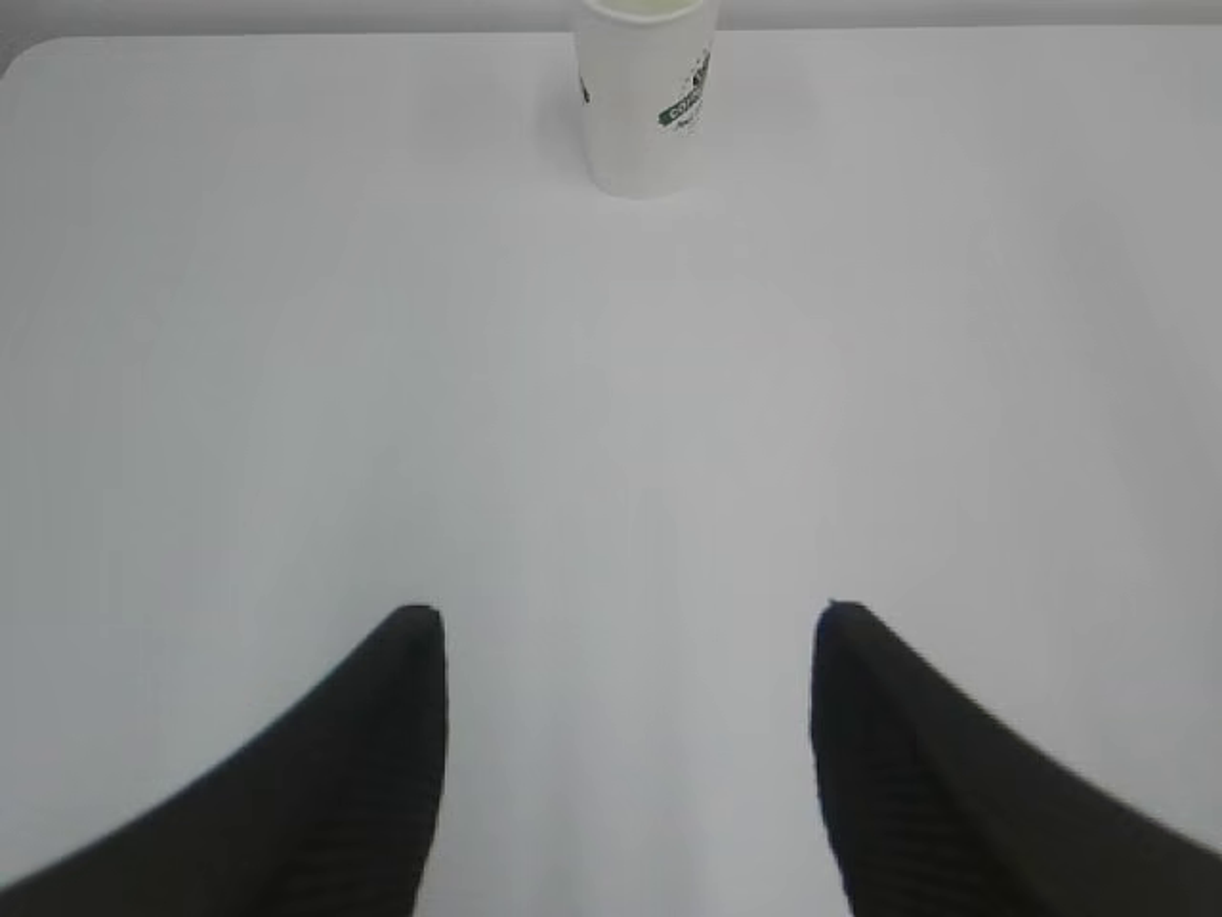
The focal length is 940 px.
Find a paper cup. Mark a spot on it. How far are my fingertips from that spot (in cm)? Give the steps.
Where the fingertips would meet: at (628, 674), depth ~ 12.0 cm
Paper cup: at (642, 48), depth ~ 43.6 cm
Forward = object depth - fingertip depth = 43.6 - 12.0 = 31.6 cm
Right of the fingertips ~ 1.2 cm
Down from the fingertips ~ -20.6 cm
Straight-line distance = sqrt(forward**2 + right**2 + down**2) = sqrt(31.6**2 + 1.2**2 + (-20.6)**2) = 37.7 cm
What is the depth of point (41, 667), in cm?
36.4
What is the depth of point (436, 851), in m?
0.324
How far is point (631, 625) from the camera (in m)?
0.372
